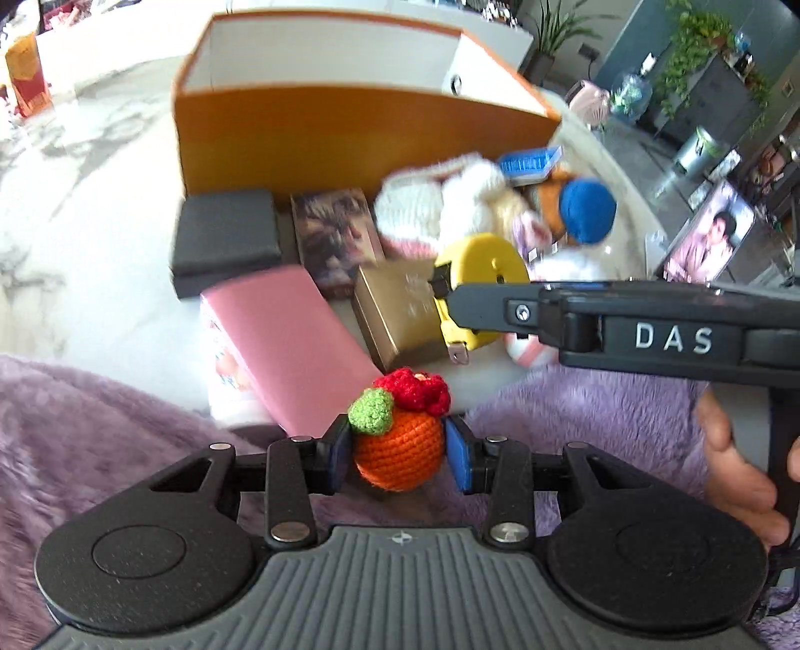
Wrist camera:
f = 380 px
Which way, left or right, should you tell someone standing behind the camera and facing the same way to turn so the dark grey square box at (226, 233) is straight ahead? left
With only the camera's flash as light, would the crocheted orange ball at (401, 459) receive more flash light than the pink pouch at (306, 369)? yes
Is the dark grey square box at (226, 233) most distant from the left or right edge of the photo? right
